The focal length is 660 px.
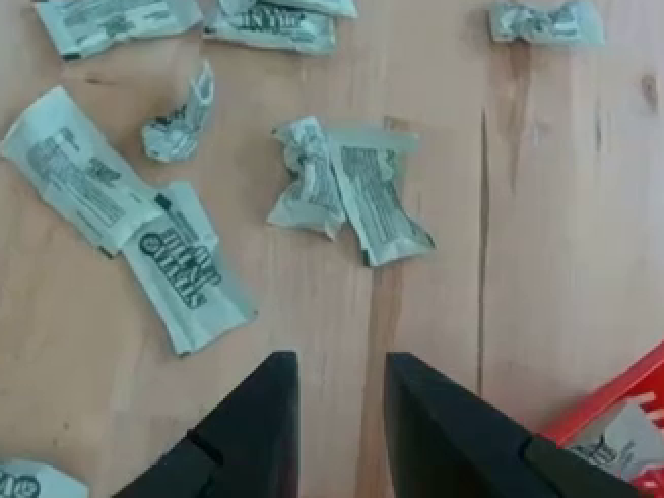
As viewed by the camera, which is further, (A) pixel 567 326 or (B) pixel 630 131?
(B) pixel 630 131

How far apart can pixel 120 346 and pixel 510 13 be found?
8.73 inches

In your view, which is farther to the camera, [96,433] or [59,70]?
[59,70]

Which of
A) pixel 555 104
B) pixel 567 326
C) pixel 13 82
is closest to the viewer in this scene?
pixel 13 82

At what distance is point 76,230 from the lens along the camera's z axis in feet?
0.763

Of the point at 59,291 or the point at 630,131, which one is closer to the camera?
the point at 59,291

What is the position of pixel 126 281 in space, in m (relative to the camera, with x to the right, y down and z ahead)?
(-0.073, 0.012, 0.231)

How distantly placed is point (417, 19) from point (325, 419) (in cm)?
18.2

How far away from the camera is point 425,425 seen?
87mm

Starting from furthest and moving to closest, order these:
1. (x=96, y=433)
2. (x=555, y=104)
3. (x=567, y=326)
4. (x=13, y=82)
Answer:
(x=555, y=104)
(x=567, y=326)
(x=13, y=82)
(x=96, y=433)

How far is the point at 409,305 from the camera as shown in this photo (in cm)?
25.3

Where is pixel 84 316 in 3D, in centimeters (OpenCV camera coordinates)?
(-8.5, 2.3, 22.3)

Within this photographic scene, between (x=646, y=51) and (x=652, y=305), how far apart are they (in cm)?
13.0

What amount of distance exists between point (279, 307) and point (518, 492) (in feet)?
0.589

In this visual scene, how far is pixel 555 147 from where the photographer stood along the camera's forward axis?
297mm

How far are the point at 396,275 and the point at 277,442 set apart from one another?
0.611ft

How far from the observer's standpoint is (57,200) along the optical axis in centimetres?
23.2

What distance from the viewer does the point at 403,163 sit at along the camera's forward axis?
271mm

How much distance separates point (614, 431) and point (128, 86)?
0.220m

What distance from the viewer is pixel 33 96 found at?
0.246m

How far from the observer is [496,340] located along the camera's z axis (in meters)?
0.257

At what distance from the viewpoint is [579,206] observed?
289 mm

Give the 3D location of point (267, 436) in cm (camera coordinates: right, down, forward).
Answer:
(-0.7, 2.1, 7.4)
